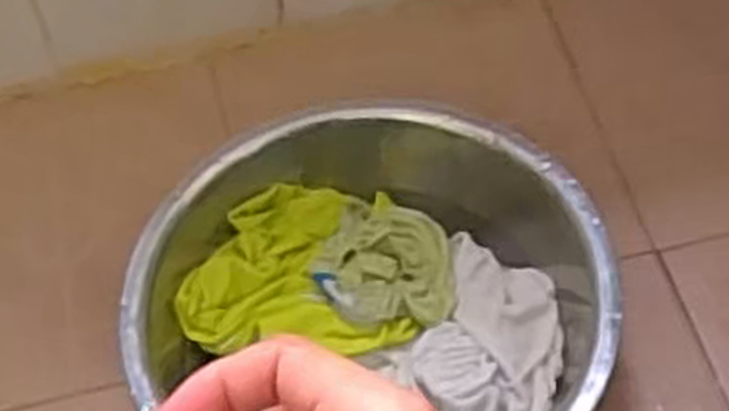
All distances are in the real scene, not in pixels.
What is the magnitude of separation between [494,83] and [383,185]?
0.500ft

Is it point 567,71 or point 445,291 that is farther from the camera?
point 567,71

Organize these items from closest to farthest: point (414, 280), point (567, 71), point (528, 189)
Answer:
1. point (414, 280)
2. point (528, 189)
3. point (567, 71)

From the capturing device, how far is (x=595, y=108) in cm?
96.7

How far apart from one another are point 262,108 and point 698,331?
405 mm

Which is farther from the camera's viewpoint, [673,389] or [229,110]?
[229,110]

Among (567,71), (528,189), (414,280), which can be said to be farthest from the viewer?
(567,71)

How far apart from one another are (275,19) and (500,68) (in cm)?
20.1

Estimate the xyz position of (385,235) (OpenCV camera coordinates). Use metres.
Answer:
(0.014, 0.021, 0.802)

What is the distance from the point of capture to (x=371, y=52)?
1011 mm

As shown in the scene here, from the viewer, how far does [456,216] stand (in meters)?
0.902

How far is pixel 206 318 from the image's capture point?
823 millimetres

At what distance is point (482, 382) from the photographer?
74.1cm

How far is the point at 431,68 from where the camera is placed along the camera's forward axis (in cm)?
100.1

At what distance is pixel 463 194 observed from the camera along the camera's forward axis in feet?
2.942

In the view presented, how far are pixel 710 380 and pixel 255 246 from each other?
0.343 m

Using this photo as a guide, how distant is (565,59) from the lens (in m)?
0.995

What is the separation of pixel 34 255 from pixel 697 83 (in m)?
0.565

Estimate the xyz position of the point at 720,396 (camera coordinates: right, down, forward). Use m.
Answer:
(0.251, 0.135, 0.814)

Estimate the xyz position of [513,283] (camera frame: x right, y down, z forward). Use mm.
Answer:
(104, 54, 806)

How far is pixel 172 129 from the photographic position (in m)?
0.982

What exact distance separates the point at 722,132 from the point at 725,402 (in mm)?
239

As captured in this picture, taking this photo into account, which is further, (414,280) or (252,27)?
(252,27)
